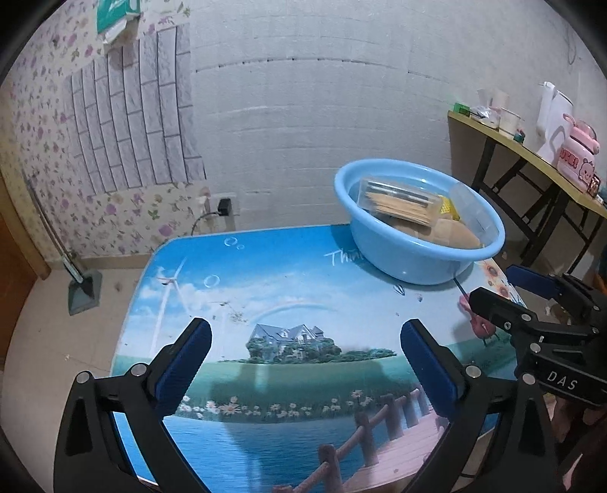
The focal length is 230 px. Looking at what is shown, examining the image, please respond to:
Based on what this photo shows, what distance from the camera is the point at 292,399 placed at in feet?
0.58

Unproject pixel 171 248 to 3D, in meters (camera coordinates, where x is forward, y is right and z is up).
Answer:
(0.330, -0.214, 0.009)

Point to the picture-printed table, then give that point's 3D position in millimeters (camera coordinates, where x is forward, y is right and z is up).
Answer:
(288, 303), at (260, -18, -56)

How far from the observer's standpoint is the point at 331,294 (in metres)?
0.27

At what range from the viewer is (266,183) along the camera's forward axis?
0.79 m

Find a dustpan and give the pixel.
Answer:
[84, 288]

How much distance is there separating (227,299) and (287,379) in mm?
120

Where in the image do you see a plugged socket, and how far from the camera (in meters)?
[221, 205], 0.782 meters

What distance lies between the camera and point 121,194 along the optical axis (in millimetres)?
728

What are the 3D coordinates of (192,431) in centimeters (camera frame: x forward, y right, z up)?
(14.5, -10.1, -15.9)

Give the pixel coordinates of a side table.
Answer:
[531, 159]

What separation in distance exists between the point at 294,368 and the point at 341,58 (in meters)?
0.77

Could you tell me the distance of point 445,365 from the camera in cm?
6.9

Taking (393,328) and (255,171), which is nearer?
(393,328)

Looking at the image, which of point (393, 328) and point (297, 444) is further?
point (393, 328)

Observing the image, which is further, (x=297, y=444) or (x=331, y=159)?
(x=331, y=159)

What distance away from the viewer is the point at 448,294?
26.5 cm

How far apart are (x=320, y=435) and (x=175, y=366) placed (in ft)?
0.50

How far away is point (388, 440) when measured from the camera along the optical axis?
0.14 m

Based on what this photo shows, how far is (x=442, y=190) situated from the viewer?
34.2 centimetres

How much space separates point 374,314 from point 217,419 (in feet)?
0.64

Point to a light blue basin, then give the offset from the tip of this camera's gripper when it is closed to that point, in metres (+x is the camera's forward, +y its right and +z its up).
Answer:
(402, 262), offset (0.110, 0.108, 0.026)
